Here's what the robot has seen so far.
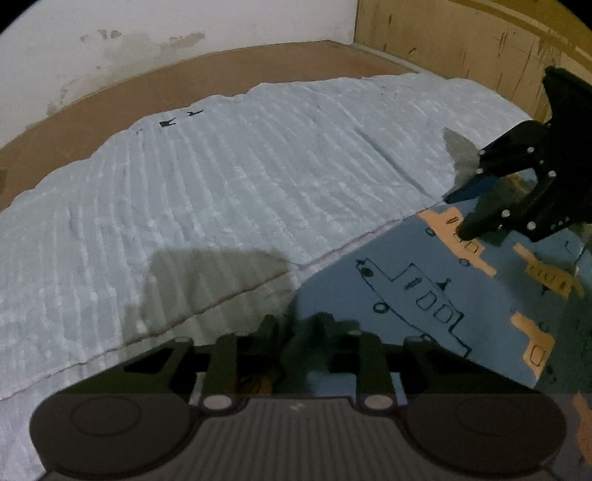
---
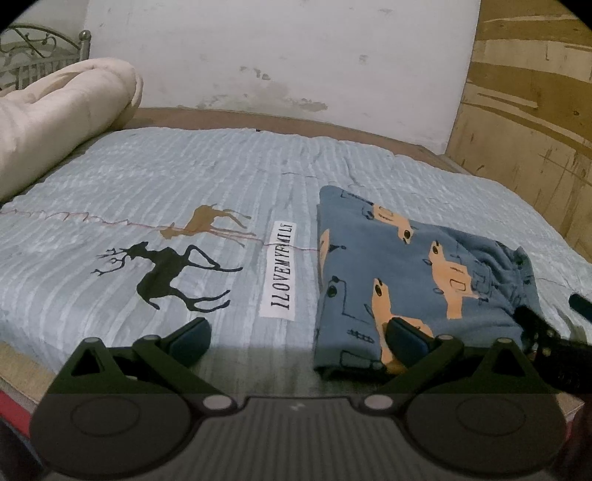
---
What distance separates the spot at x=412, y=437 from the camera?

Its depth is about 0.044 metres.

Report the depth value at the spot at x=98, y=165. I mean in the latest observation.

It's 0.361 metres away.

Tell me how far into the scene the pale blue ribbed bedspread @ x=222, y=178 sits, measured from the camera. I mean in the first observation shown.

Maybe 0.245 metres.

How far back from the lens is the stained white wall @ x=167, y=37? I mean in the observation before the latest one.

I'd say 0.711 metres.

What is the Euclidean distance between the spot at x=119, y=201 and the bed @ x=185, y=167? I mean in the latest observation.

0.141 metres

